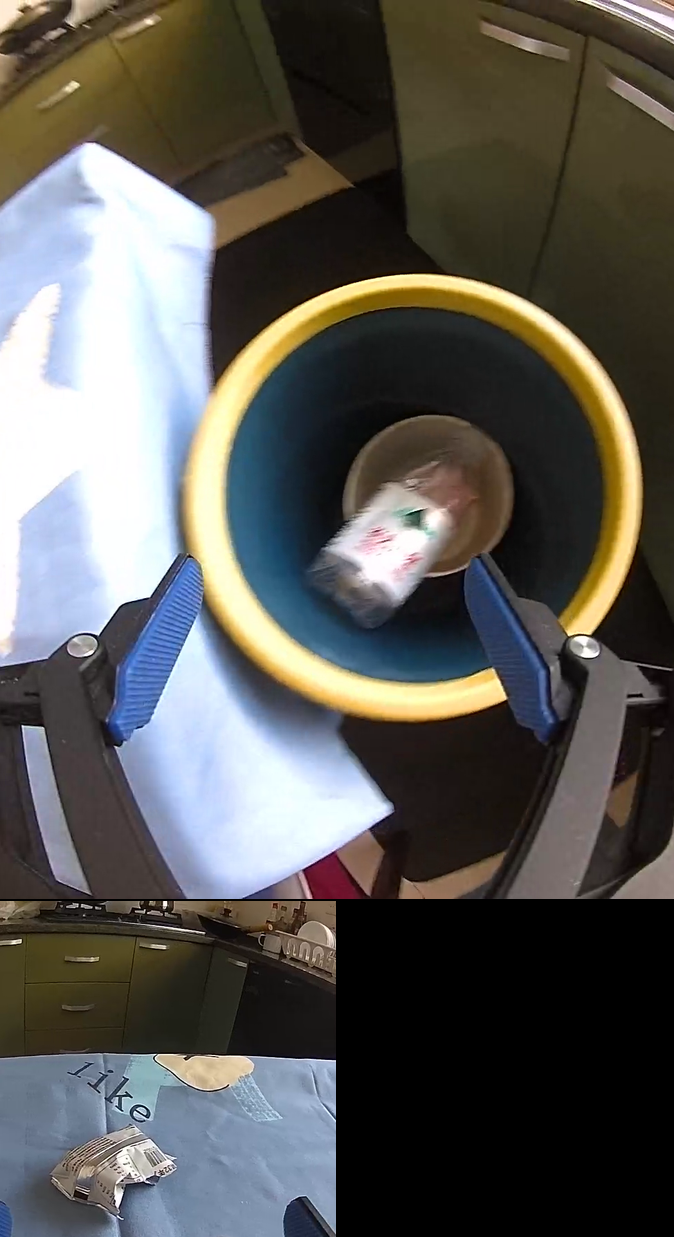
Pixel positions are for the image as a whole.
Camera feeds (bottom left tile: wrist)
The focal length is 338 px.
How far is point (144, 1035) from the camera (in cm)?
161.8
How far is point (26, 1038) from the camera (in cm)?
140.3
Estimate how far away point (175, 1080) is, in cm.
33.3
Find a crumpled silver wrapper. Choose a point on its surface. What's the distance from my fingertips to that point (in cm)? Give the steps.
Where the fingertips would meet: at (142, 1199), depth ≈ 13.1 cm
Crumpled silver wrapper: at (110, 1169), depth ≈ 20.5 cm
Ahead = object depth - fingertip depth = 20.5 - 13.1 = 7.4 cm
Right of the fingertips ≈ -1.9 cm
Down from the fingertips ≈ 0.1 cm
Distance = √(ahead² + right² + down²) = √(7.4² + (-1.9)² + 0.1²) = 7.6 cm
